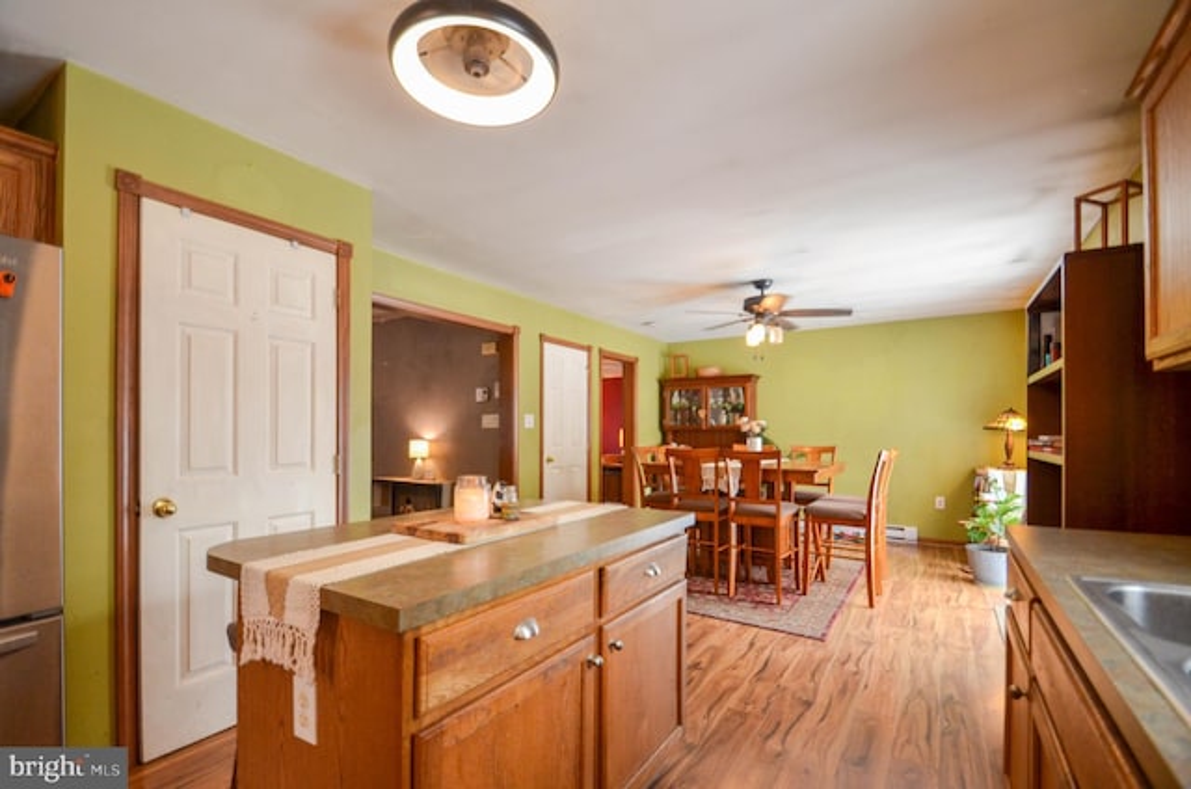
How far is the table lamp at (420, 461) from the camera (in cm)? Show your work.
Opposite edges: (418, 438), (422, 479)
Actual size ≈ 40.2 cm
Apparent size = √((422 - 418)² + (479 - 438)²) = 41 px
Focal length ≈ 560 px
Depth = focal length × actual size / apparent size = 560 × 40.2 / 41 = 549.1 cm
